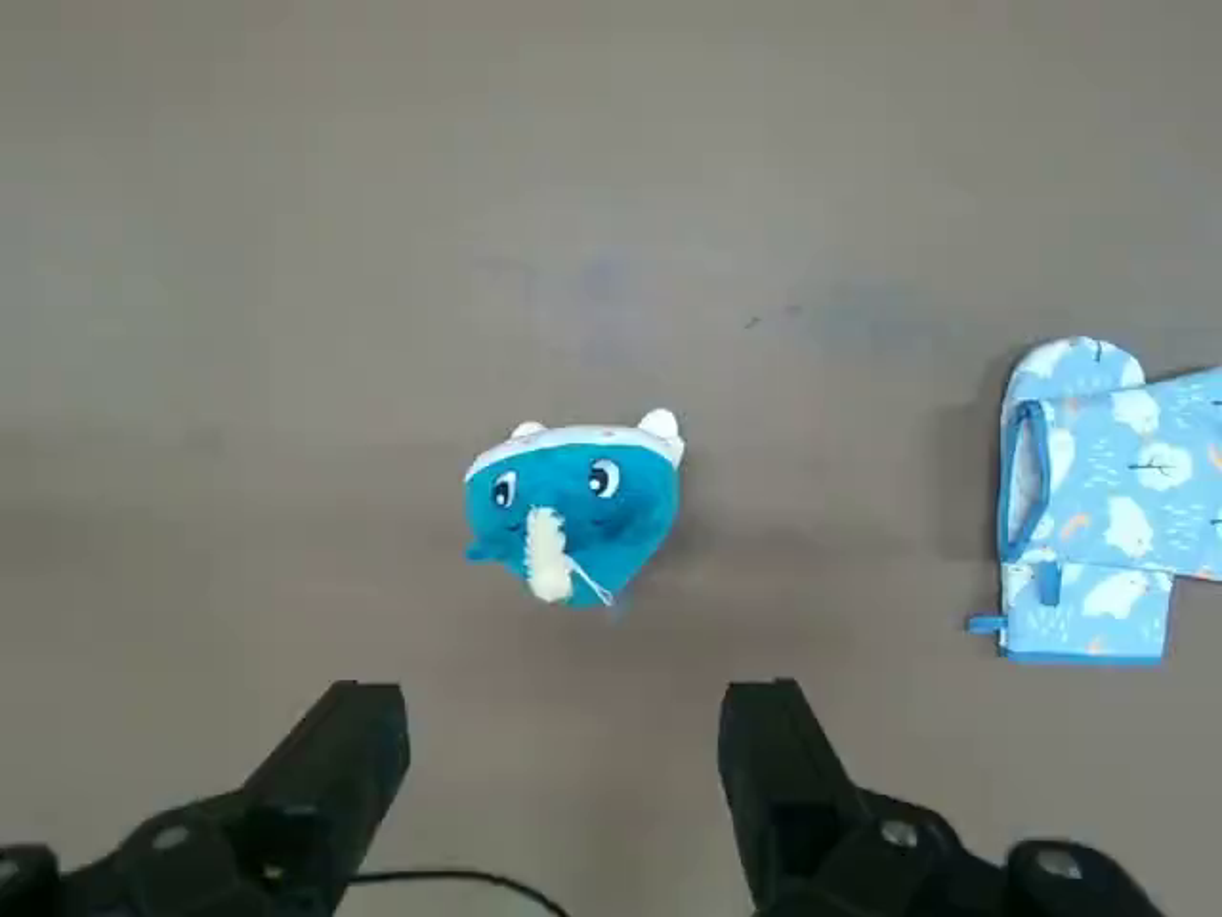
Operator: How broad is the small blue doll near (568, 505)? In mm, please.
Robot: roughly 133mm
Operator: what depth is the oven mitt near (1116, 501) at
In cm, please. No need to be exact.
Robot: roughly 56cm
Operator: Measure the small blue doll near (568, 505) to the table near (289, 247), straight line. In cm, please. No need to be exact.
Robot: roughly 36cm
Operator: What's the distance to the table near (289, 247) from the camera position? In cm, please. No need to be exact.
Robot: roughly 60cm
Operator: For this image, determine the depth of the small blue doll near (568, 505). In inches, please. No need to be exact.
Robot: roughly 17in
